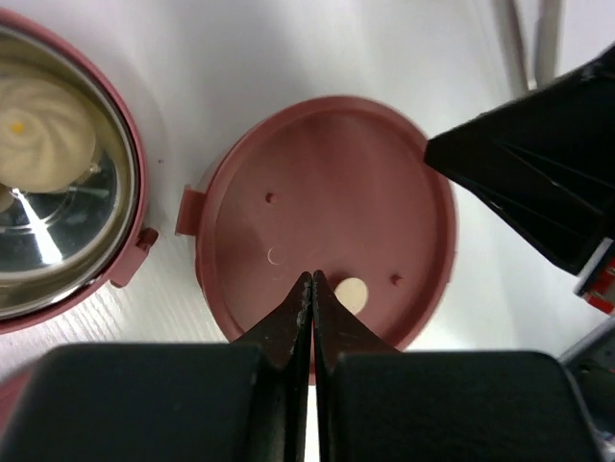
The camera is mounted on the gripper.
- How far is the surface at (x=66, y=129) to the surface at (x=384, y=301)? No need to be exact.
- approximately 8 inches
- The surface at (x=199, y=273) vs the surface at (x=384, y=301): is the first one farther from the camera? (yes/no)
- no
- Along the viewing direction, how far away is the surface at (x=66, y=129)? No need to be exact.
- approximately 8 inches
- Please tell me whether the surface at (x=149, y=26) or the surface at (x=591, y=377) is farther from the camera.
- the surface at (x=591, y=377)
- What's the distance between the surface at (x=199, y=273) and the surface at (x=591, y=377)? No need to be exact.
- approximately 18 inches
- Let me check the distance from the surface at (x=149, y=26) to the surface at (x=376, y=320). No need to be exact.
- approximately 9 inches
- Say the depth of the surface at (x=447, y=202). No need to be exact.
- approximately 9 inches
